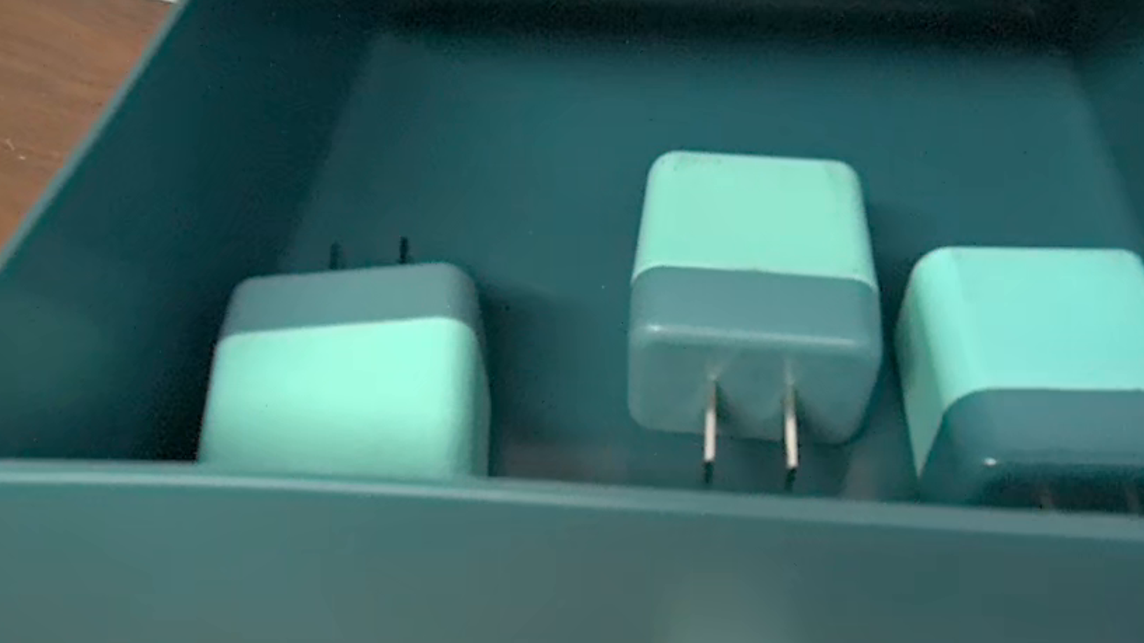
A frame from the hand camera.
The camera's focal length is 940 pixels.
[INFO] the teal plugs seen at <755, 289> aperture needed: 4.0 centimetres.
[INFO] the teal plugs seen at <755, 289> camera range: 15.4 centimetres.
